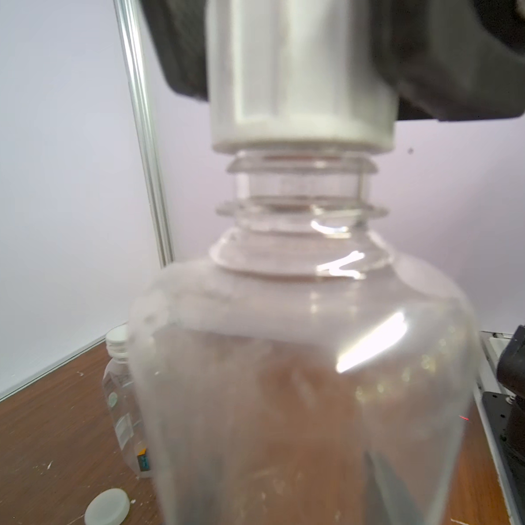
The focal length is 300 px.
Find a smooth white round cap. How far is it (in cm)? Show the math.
Position in the image: (108, 510)
Opposite edges: (86, 508), (129, 508)
Size in pixels = 129 - 86 = 43 px
Actual size ~ 4.7 cm
Distance from the camera = focal length * actual size / size in pixels = 300 * 4.7 / 43 = 32.8 cm
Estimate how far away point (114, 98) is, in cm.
60.7
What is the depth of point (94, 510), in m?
0.309
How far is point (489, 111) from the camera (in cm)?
6.7
